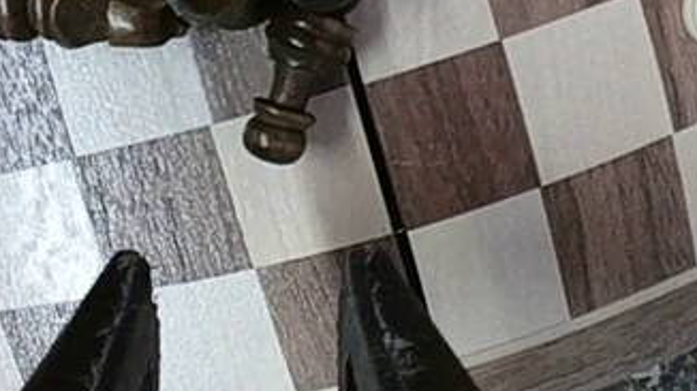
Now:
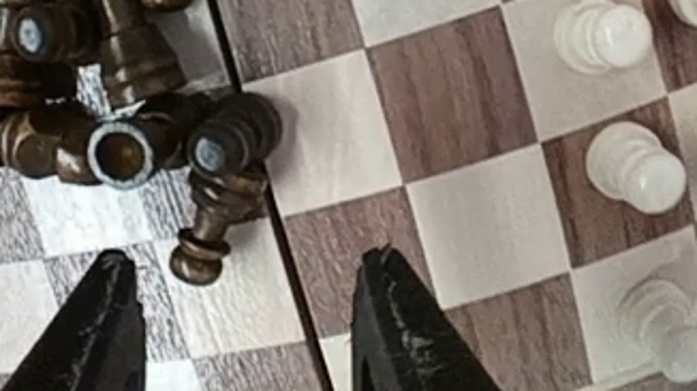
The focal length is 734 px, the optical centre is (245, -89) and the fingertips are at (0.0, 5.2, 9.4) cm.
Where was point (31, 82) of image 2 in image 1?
out of view
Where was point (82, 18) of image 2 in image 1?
out of view
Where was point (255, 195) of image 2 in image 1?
[345, 50]
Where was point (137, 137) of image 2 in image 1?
out of view
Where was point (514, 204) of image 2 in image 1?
[613, 58]
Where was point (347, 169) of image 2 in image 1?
[438, 24]
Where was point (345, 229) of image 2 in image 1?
[437, 95]
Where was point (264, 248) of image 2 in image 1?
[345, 123]
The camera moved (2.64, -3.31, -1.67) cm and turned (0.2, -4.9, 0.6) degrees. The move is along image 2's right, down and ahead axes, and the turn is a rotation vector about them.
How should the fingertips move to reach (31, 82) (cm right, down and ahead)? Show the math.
Match in image 1: out of view, so can't triangulate
Depth by eye ≈ 15.3 cm
Right of the camera ≈ -4.7 cm
Down from the camera ≈ 3.7 cm
Offset = (right, down, depth) − fingertips = (-4.7, 3.7, 15.3) − (0.0, 5.2, 9.4) = (-4.7, -1.5, 5.9) cm
Is that point where the fingertips would close? no
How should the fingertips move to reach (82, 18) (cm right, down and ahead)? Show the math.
Match in image 1: out of view, so can't triangulate
Depth by eye ≈ 15.1 cm
Right of the camera = (x − centre x) × depth ÷ focal length = (82 − 245) × 15.1 ÷ 734 = -3.4 cm
Down from the camera = (y − centre y) × depth ÷ focal length = (18 − (-89)) × 15.1 ÷ 734 = 2.2 cm
Offset = (right, down, depth) − fingertips = (-3.4, 2.2, 15.1) − (0.0, 5.2, 9.4) = (-3.4, -3.0, 5.7) cm
Is that point where the fingertips would close? no
